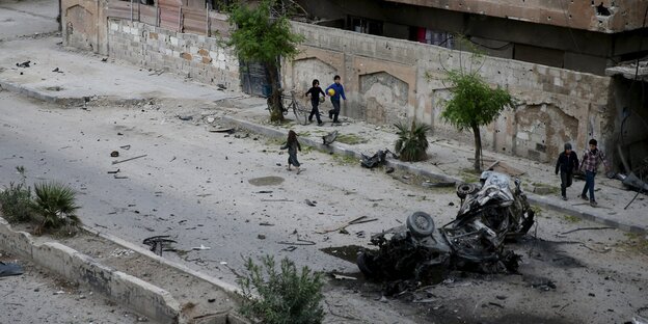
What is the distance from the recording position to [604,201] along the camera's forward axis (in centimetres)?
2328

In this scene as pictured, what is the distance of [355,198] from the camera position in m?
23.7

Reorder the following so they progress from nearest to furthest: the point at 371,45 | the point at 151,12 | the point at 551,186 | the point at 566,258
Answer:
the point at 566,258
the point at 551,186
the point at 371,45
the point at 151,12

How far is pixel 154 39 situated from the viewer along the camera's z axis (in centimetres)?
3597

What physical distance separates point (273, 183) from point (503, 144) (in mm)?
5872

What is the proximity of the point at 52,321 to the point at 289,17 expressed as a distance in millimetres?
16474

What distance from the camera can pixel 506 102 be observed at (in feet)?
80.1

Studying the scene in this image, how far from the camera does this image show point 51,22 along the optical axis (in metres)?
43.4

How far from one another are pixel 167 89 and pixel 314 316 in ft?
63.5

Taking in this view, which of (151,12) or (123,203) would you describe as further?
(151,12)

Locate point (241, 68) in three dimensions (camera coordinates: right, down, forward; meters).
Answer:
(-2.46, -2.80, 32.94)

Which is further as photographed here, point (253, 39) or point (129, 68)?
point (129, 68)

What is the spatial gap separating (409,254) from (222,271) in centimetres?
341

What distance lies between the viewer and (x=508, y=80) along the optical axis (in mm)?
26297

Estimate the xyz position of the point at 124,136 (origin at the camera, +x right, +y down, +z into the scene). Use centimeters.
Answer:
(-521, -66, 2881)

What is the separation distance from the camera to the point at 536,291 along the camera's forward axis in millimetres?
18672

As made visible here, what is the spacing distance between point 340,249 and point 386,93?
358 inches

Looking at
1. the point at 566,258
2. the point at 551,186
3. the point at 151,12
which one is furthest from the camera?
the point at 151,12

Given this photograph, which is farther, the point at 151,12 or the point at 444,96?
the point at 151,12

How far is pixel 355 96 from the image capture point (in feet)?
97.7

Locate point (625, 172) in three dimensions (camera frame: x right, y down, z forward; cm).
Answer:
(684, 25, 2509)

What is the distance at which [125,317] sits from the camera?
1764cm

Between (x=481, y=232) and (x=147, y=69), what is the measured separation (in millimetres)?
19432
